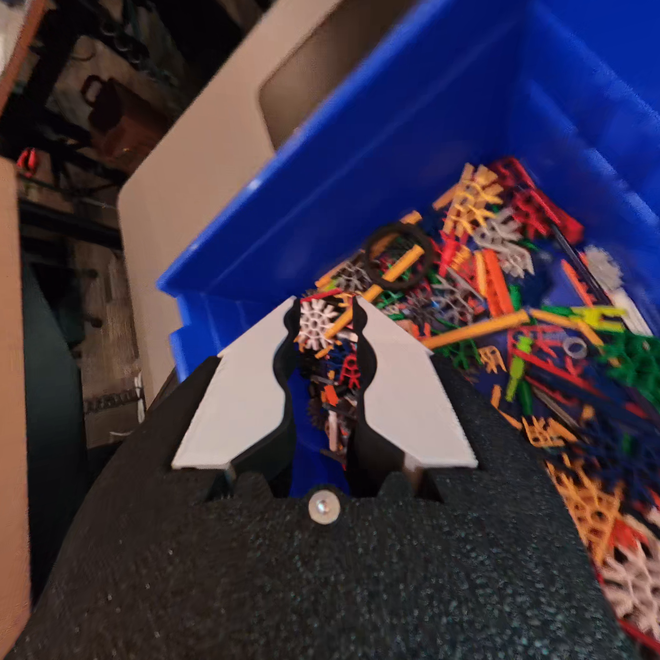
From the lens, the surface at x=51, y=82 is about 121 centimetres away.
From the lens, the surface at x=587, y=370 is about 13 centimetres away.
The surface at x=403, y=240 lies at roughly 18 centimetres from the camera.
In camera coordinates, the surface at x=572, y=11 has a depth of 9 centimetres.
